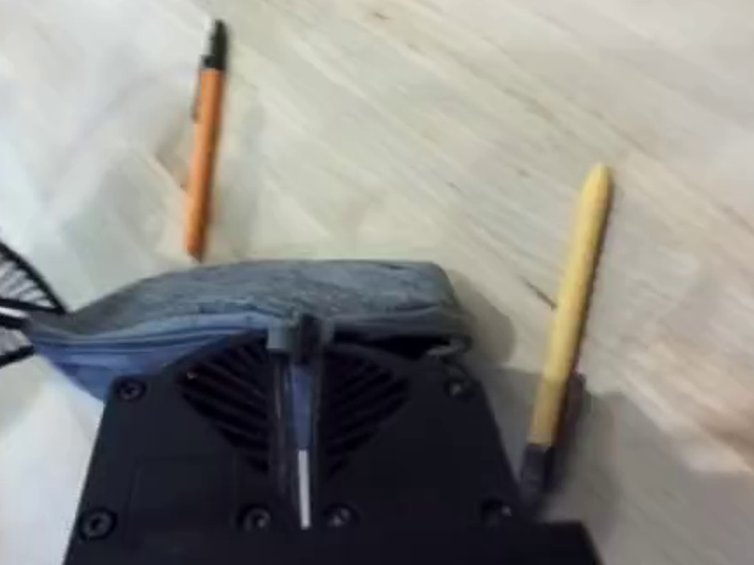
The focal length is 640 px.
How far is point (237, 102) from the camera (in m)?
0.382
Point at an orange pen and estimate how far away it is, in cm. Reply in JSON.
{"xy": [212, 69], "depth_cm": 38.6}
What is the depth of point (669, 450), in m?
0.234
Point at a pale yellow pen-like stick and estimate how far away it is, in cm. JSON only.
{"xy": [578, 273], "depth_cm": 25.3}
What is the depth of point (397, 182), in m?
0.313
